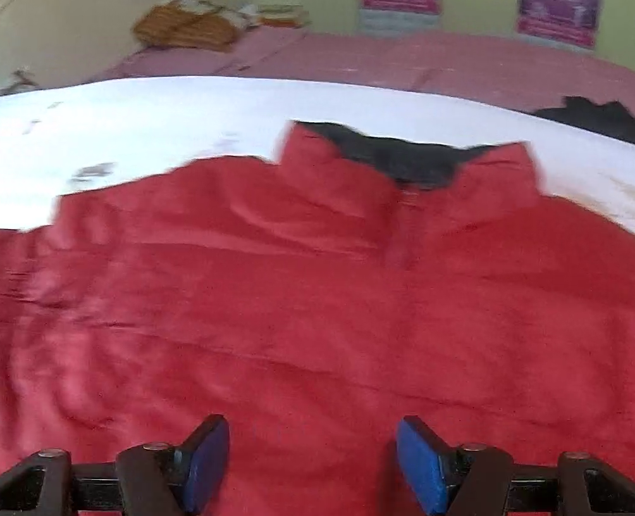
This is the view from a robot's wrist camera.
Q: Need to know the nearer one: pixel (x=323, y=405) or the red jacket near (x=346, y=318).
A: pixel (x=323, y=405)
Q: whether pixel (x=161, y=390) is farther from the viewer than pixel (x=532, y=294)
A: no
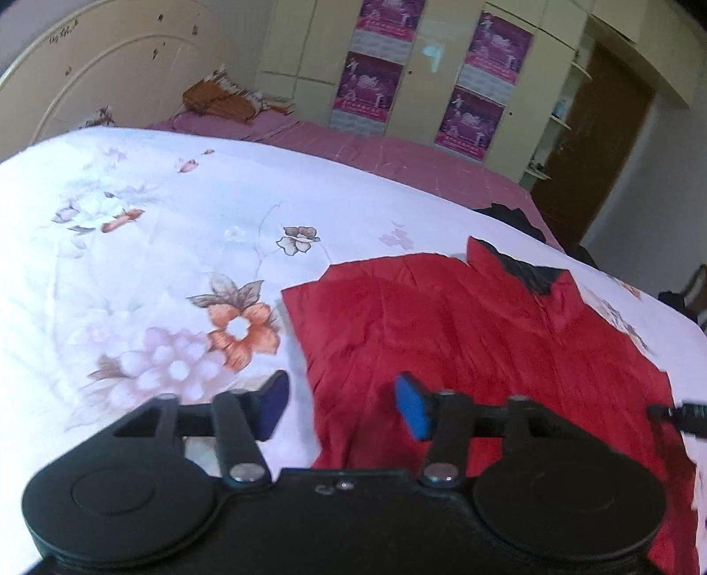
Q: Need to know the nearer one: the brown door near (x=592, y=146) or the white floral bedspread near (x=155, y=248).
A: white floral bedspread
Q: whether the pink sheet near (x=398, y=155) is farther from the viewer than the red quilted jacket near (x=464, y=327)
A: yes
